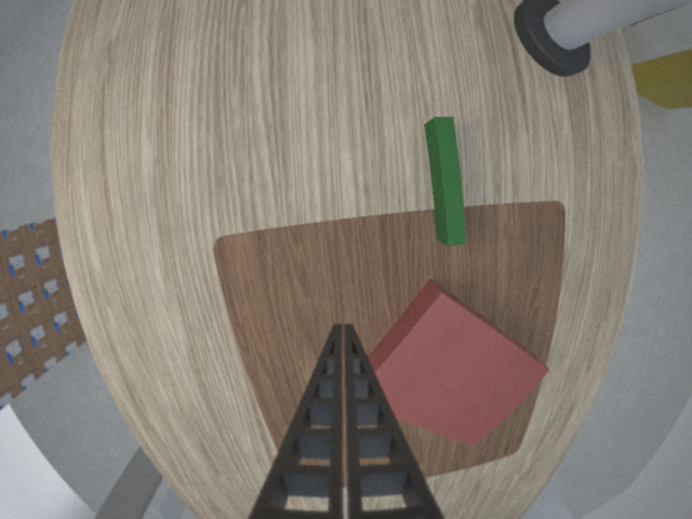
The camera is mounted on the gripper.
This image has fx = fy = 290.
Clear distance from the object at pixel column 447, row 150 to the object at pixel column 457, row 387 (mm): 33
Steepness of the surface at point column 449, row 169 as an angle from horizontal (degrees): 0
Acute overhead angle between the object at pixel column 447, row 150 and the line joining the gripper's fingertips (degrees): 82
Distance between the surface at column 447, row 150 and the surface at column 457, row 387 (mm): 198
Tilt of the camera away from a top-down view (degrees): 15
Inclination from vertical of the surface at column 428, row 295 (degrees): 0
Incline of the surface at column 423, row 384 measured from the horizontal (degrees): 0
